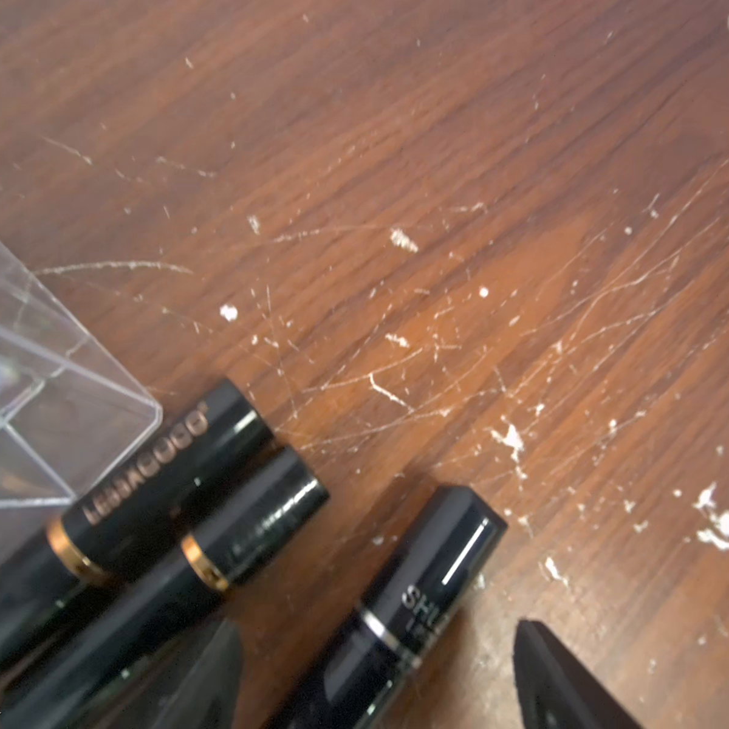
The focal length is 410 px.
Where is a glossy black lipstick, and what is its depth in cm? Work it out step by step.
Location: (77, 677)
Opposite edges: (140, 579), (182, 629)
Span in the image = sqrt((182 - 140)**2 + (629 - 579)**2) = 65 px
Actual span ~ 1.4 cm
Distance from the camera = focal length * actual span / span in the image = 410 * 1.4 / 65 = 8.8 cm
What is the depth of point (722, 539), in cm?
12.7
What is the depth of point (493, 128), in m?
0.147
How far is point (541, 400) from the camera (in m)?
0.129
